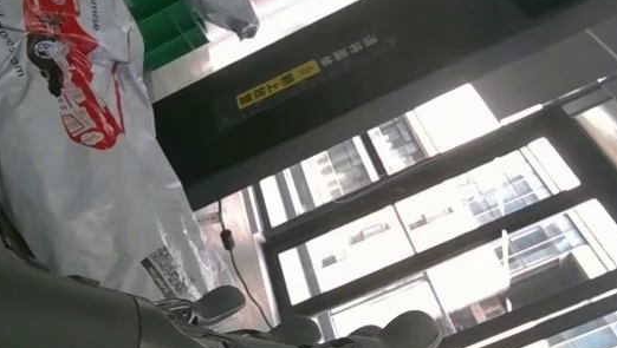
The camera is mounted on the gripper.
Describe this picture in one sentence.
A tilted view shows grey robotic fingers near a white plastic bag with red printing, beside a dark panel with a yellow label and large windows looking out on buildings.
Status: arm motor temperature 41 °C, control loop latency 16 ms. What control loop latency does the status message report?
16 ms
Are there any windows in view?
Yes, there are.
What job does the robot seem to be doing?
Probably handling a plastic bag
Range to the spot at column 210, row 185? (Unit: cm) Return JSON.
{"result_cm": 50.8}
